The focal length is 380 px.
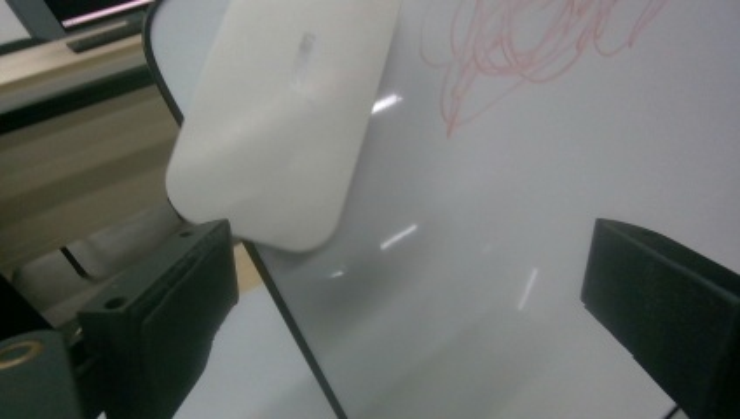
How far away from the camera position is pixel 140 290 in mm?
63

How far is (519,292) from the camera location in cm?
18.1

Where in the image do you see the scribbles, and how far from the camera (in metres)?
(524, 53), 0.209 metres

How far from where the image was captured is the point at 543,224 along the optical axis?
0.191 m

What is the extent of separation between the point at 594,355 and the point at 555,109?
0.131 m

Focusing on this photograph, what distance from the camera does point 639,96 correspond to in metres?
0.227

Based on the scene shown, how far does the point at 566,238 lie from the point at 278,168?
0.483ft

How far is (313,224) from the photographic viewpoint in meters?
0.151

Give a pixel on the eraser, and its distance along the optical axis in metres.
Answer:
[280, 123], 0.150 metres

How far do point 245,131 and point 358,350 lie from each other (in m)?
0.100

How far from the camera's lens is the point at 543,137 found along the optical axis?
20.3 centimetres

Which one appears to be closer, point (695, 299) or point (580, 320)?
point (695, 299)

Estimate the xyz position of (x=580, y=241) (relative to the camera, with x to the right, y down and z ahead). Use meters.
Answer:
(0.110, 0.017, 0.195)

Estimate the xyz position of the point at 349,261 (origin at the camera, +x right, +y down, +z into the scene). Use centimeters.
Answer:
(-0.8, 2.2, 16.2)

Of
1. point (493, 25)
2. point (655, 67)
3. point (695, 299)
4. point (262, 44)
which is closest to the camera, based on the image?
point (695, 299)

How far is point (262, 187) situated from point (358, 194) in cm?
4.2

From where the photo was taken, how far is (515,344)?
0.177 m

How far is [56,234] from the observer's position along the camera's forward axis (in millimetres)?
1196

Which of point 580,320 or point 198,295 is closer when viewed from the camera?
point 198,295
